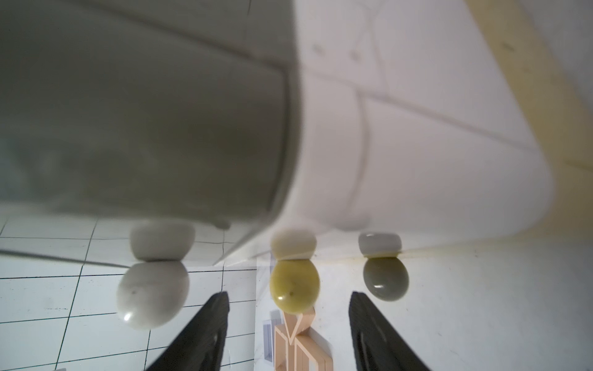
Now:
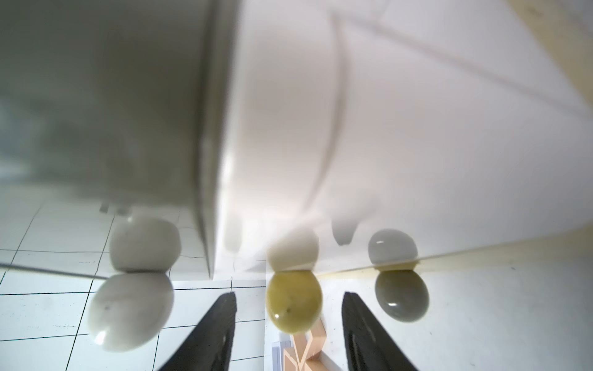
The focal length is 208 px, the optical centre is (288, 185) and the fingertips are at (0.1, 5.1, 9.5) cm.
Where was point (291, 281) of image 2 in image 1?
[293, 269]
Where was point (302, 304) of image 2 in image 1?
[303, 288]
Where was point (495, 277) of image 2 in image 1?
[463, 264]
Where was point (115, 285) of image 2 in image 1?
[139, 272]
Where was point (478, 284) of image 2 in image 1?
[449, 269]
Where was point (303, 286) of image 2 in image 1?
[304, 273]
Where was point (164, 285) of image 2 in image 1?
[181, 271]
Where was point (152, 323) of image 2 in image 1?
[172, 305]
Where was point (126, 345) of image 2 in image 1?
[151, 324]
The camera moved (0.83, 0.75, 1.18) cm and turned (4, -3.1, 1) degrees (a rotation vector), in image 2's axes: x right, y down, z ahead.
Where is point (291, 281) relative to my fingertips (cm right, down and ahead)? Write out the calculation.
Match in image 1: (293, 269)
Lens distortion: small
Without the rotation = (293, 269) rotated by (-4, 3.1, -1) degrees = (306, 286)
Disparity in x = 306 - 291 = 15 px
Pixels from centre = 306 - 288 = 18 px
Depth = (focal length · move right - pixels from centre · move ahead) / disparity = (208 · 0.83 - 18 · 1.18) / 15 = (172.64 - 21.24) / 15 = 151.4 / 15 = 10.1 cm
Right of the camera ≈ 0.1 cm
Down from the camera ≈ 4.4 cm
Offset = (right, down, depth) - fingertips = (0.1, 4.4, 10.1) - (0.1, 5.1, 9.5) = (0.0, -0.7, 0.6) cm
If I closed now, would that point be between the fingertips? maybe
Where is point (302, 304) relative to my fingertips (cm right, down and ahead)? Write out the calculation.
Match in image 1: (303, 288)
Lens distortion: small
Without the rotation = (303, 288) rotated by (-4, 3.1, -1) degrees = (317, 307)
Disparity in x = 317 - 302 = 15 px
Pixels from centre = 317 - 288 = 29 px
Depth = (focal length · move right - pixels from centre · move ahead) / disparity = (208 · 0.83 - 29 · 1.18) / 15 = (172.64 - 34.22) / 15 = 138.42 / 15 = 9.2 cm
Right of the camera ≈ 0.6 cm
Down from the camera ≈ 4.9 cm
Offset = (right, down, depth) - fingertips = (0.6, 4.9, 9.2) - (0.1, 5.1, 9.5) = (0.5, -0.2, -0.3) cm
If I closed now, would that point be between the fingertips? yes
